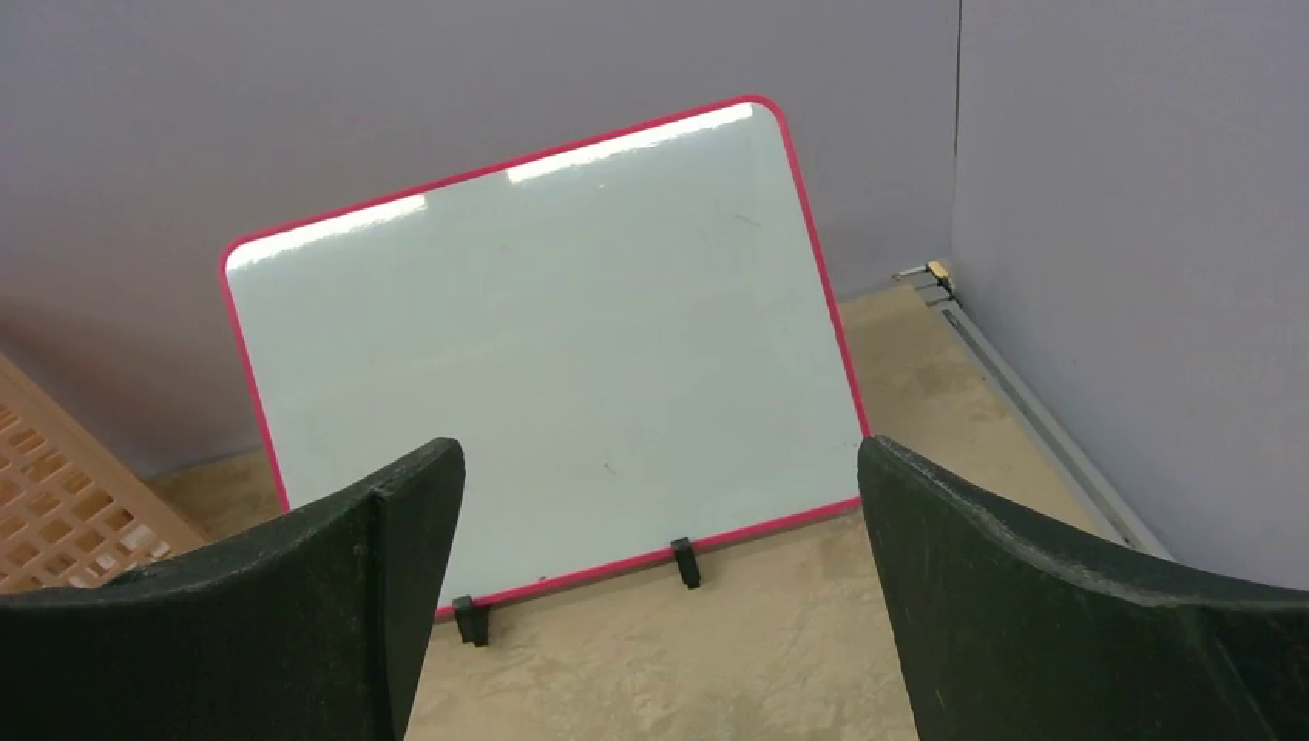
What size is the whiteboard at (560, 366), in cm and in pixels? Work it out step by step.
Actual span ~ 41.0 cm
Edges: (269, 447), (829, 292)
Apparent span = sqrt((829 - 269)**2 + (447 - 292)**2) = 581 px
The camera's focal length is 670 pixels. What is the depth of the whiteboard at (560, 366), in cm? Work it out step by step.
Depth = focal length * actual span / apparent span = 670 * 41.0 / 581 = 47.3 cm
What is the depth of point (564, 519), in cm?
47.2
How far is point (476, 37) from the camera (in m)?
0.539
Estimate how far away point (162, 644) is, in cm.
6.1
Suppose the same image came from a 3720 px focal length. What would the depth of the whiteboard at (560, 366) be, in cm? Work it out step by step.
Depth = focal length * actual span / apparent span = 3720 * 41.0 / 581 = 262.5 cm
